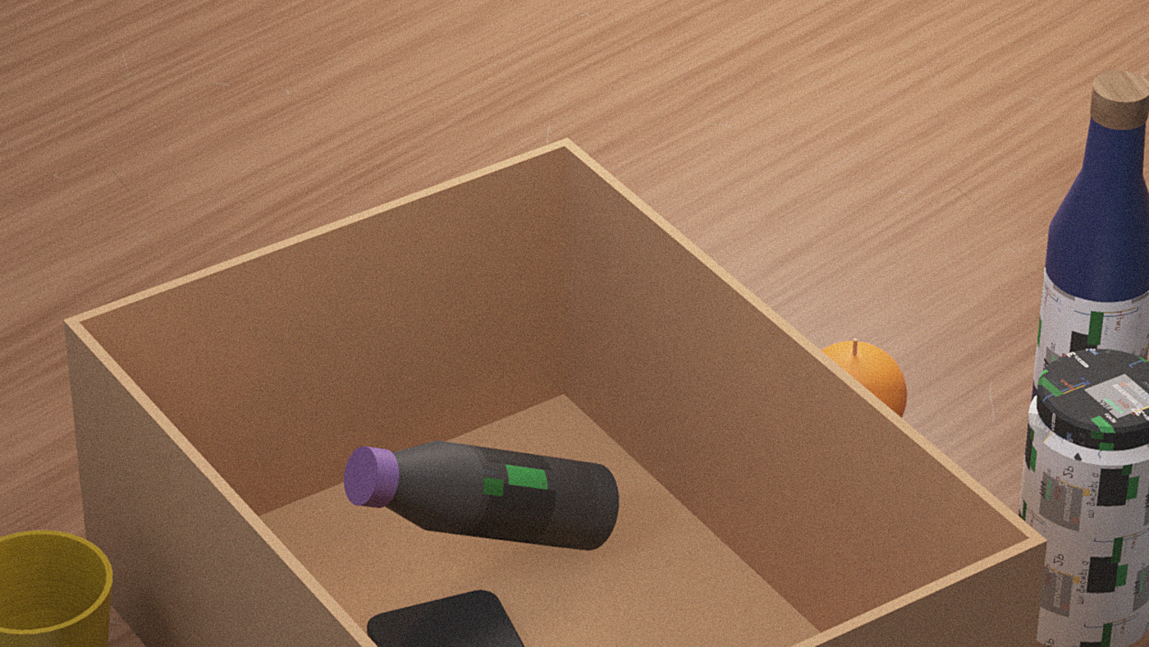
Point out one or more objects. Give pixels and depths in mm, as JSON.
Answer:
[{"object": "jar", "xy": [1091, 497], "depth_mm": 1733}]

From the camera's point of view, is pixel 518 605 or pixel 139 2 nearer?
pixel 518 605

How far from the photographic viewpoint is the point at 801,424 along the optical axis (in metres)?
1.756

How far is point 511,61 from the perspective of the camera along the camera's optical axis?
2258 mm

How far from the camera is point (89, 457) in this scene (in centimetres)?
178.1

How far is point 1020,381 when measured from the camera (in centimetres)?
198.7

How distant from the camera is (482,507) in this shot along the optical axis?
5.870ft

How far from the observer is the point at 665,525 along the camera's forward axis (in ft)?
6.164

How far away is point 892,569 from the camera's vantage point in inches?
67.99

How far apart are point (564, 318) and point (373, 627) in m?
0.233

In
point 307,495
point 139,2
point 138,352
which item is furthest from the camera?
point 139,2

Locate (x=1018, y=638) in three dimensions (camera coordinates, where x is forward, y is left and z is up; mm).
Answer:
(1638, -207, -147)

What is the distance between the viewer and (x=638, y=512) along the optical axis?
6.193 ft

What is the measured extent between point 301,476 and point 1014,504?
1.264ft

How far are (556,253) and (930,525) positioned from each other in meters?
0.320

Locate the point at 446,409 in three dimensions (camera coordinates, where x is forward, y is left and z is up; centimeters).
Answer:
(192.4, 7.0, -4.7)

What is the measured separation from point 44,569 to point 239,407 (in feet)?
0.490

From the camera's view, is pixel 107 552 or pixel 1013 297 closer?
pixel 107 552
